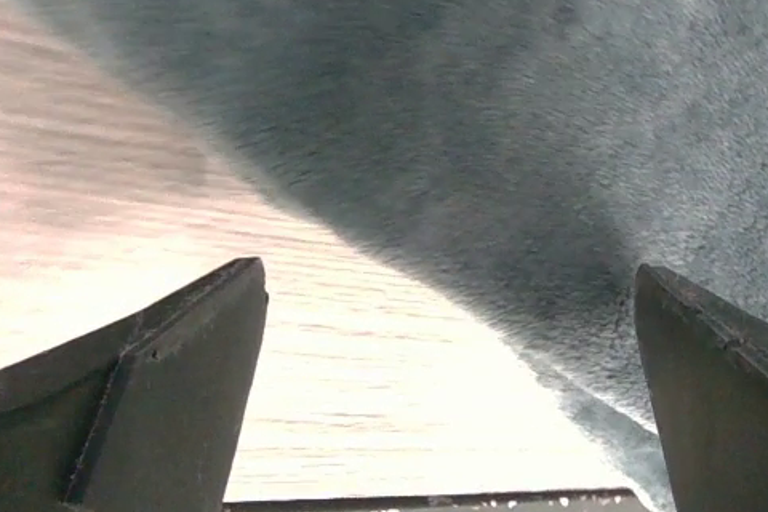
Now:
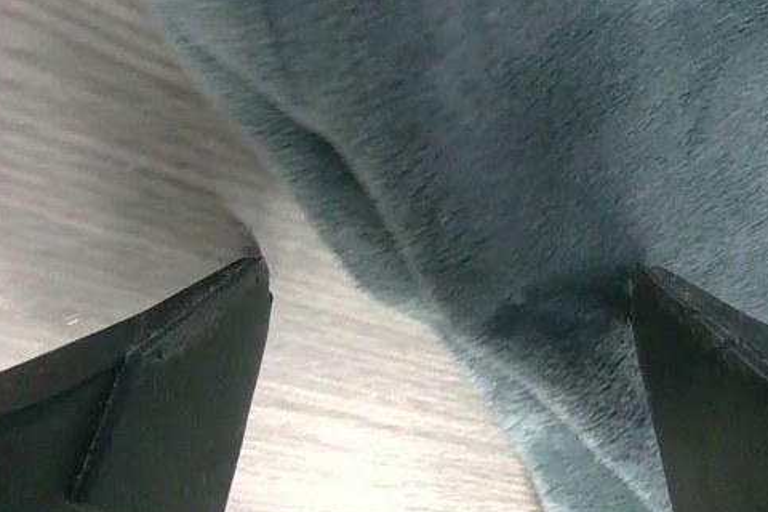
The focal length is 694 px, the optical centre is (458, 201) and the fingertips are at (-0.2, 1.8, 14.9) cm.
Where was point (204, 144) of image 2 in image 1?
[97, 100]
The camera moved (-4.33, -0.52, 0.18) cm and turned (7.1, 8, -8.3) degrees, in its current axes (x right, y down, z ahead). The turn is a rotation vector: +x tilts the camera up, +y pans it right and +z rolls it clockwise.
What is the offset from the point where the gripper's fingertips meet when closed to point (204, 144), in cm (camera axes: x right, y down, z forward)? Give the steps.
Match in image 1: (97, 100)
Lens distortion: small
Corrected for the turn = (97, 100) rotated by (-7.1, -8, 8.3) degrees = (-15, 120)
Parallax in x = -15 - 204 = -219 px
Pixels from centre = -15 - 458 = -473 px
Depth = (focal length × move right - pixels from centre × move ahead) / parallax = (694 × (-4.33) - (-473) × 0.18) / (-219) = (-3005.02 - (-85.14)) / (-219) = -2919.88 / (-219) = 13.3 cm
Right of the camera = (x - centre x) × depth / focal length = (204 - 458) × 13.3 / 694 = -4.9 cm
Down from the camera = (y - centre y) × depth / focal length = (144 - 201) × 13.3 / 694 = -1.1 cm
From the fingertips = (right, down, depth) - fingertips = (-4.9, -1.1, 13.3) - (-0.2, 1.8, 14.9) = (-4.7, -2.9, -1.6) cm
Would the fingertips close on that exact spot? no
